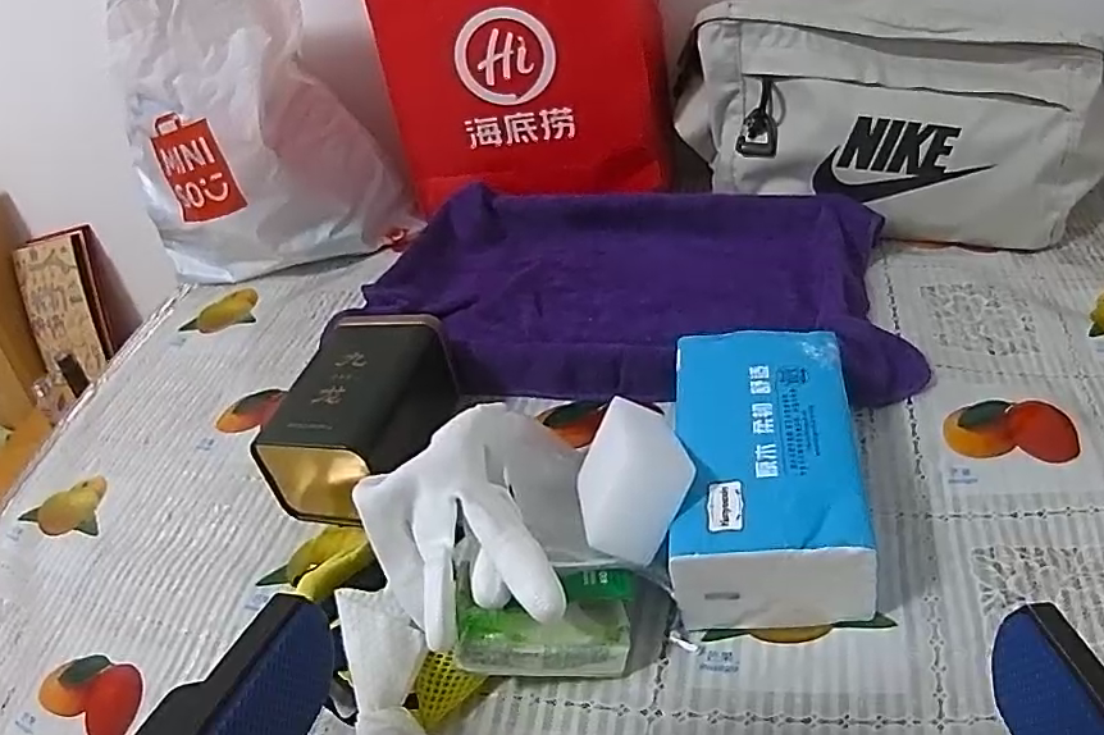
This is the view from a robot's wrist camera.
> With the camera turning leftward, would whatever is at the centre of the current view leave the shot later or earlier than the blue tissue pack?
Later
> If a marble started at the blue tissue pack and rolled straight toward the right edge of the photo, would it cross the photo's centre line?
No
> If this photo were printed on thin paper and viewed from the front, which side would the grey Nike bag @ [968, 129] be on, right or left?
Right
